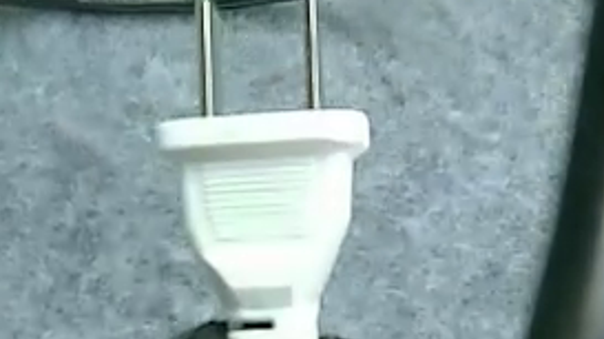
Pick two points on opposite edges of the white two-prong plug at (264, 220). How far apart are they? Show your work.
Actual size ≈ 2.0 cm
Edges: (192, 240), (350, 197)
Apparent size = √((350 - 192)² + (240 - 197)²) = 164 px
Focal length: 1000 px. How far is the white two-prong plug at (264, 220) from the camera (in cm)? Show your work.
Distance from the camera = focal length × actual size / apparent size = 1000 × 2.0 / 164 = 12.2 cm
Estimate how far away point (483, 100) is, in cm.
25.5
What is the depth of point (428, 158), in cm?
24.9
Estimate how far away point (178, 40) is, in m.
0.23
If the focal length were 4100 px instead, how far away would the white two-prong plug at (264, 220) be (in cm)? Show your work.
Distance from the camera = focal length × actual size / apparent size = 4100 × 2.0 / 164 = 50.0 cm
